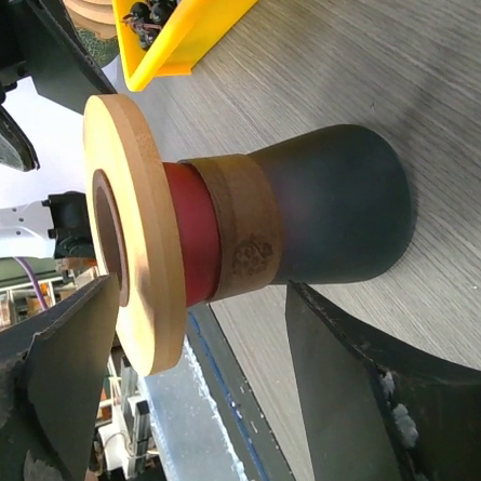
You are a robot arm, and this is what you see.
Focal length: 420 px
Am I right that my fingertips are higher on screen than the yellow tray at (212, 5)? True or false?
false
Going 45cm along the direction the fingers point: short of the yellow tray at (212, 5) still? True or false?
false
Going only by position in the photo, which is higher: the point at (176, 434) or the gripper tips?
the gripper tips
